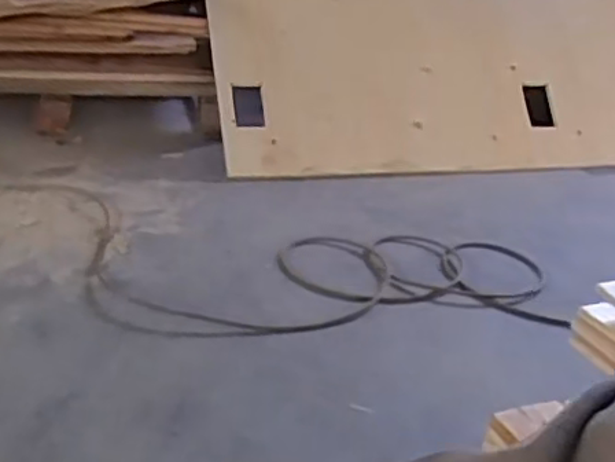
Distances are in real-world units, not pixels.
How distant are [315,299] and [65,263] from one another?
0.508 meters

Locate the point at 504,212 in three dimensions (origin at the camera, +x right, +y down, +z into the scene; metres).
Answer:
(0.514, -0.048, 2.054)

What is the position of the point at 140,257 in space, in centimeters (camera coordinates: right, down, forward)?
(-34.2, 5.5, 157.7)

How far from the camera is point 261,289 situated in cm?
154.1

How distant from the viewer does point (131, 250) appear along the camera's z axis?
160.6 centimetres

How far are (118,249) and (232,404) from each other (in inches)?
21.48

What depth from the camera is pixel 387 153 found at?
2.231m

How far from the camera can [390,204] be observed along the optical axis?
2027 mm

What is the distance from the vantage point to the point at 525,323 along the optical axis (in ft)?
5.103

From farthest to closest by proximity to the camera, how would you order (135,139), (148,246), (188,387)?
1. (135,139)
2. (148,246)
3. (188,387)

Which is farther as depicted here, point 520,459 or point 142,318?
point 142,318

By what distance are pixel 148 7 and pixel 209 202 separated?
584 millimetres

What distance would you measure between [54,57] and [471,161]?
1.230 m

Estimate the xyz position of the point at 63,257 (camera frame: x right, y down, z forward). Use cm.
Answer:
(-49.7, 5.5, 155.9)

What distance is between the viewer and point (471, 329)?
1516mm

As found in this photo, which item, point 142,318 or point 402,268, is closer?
point 142,318

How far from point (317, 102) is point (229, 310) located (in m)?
0.937

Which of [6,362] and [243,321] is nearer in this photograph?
[6,362]

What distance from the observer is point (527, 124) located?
240.3 centimetres

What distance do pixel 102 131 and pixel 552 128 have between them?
137.0cm

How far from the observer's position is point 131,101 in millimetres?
2238

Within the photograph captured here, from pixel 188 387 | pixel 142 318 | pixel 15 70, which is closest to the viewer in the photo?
pixel 188 387

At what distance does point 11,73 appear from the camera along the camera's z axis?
2.062m
